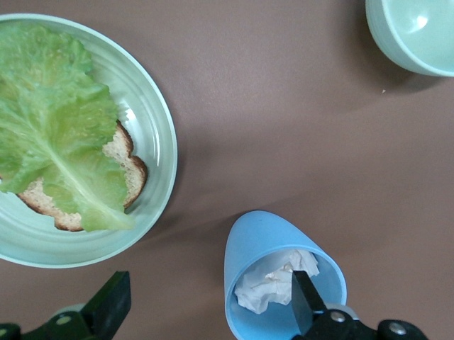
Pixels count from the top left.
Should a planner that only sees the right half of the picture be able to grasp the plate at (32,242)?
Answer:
no
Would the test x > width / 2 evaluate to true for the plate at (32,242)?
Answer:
no
